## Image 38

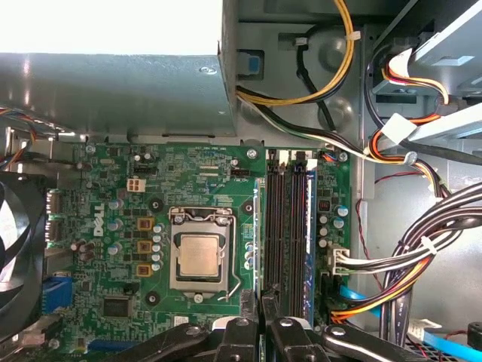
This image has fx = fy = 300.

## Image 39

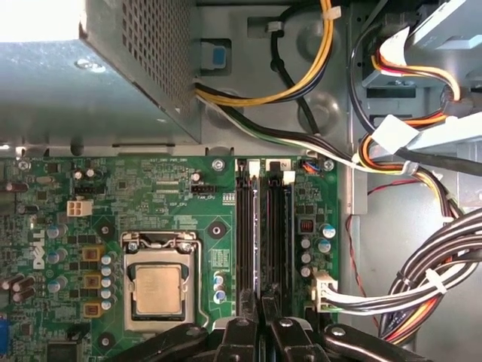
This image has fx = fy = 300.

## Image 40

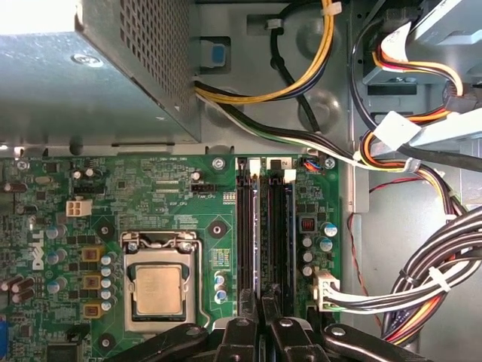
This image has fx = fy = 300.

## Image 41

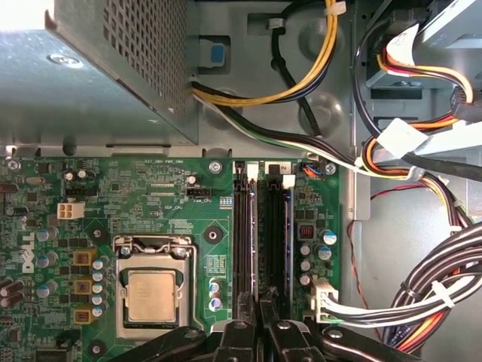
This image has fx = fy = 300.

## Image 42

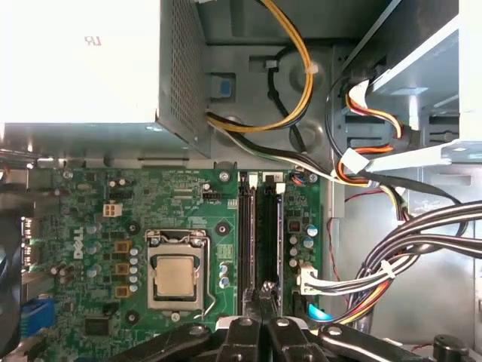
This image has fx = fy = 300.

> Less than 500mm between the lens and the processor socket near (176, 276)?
yep
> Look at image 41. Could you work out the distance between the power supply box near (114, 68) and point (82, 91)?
18mm
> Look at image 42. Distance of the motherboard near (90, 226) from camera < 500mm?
yep
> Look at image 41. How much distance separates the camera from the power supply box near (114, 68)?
75mm
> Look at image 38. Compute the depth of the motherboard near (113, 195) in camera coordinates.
244mm
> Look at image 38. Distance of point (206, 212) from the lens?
240mm
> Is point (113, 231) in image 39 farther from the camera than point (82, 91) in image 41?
yep
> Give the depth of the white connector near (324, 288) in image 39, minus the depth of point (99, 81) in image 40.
90mm
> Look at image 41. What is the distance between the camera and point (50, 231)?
194mm
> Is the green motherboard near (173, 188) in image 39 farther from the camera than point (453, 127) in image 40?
yep
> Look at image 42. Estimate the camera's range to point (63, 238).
252mm
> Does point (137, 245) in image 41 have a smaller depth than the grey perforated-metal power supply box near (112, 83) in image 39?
nope
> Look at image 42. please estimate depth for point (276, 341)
94mm
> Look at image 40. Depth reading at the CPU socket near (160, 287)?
193mm
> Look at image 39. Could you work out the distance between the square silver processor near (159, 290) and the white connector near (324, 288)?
105mm
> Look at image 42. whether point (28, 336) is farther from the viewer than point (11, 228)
yep
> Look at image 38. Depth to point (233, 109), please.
186mm
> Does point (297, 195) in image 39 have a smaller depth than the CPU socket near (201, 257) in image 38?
yep
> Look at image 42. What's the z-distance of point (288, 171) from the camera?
249mm
